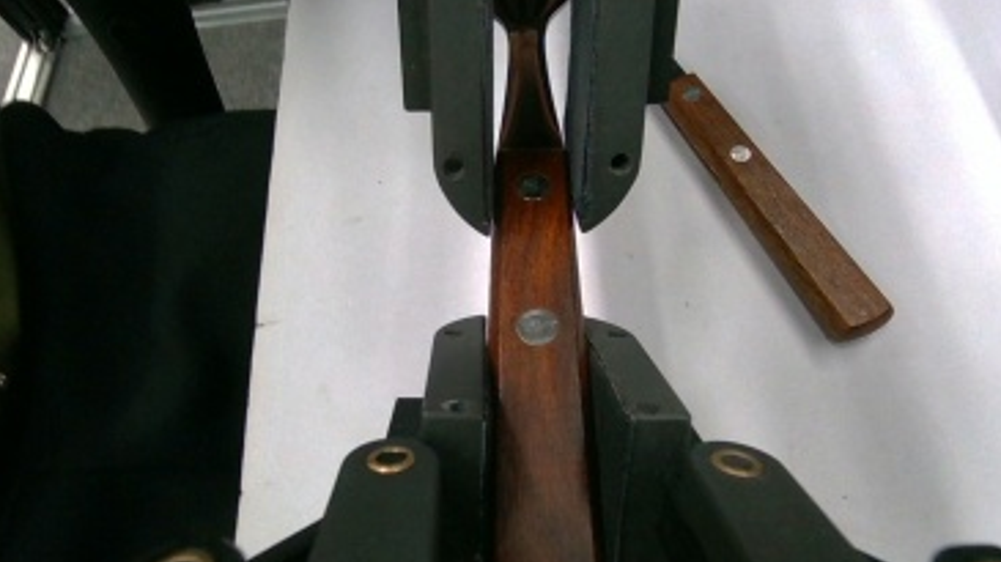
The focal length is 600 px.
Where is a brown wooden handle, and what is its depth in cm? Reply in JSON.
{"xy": [846, 302], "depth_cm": 15.5}
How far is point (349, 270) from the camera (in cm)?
19.0
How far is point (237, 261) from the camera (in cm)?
25.7
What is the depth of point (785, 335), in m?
0.166
